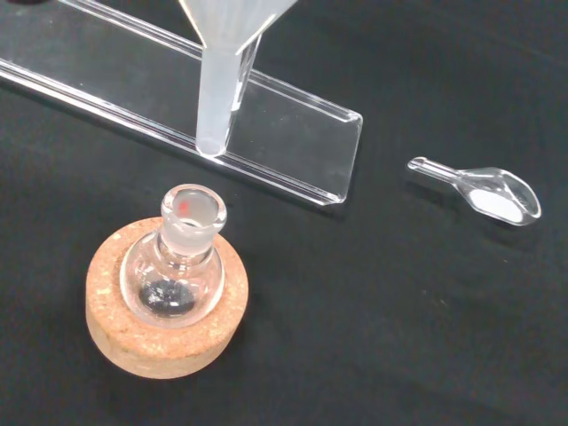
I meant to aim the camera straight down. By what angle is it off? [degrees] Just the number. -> 40
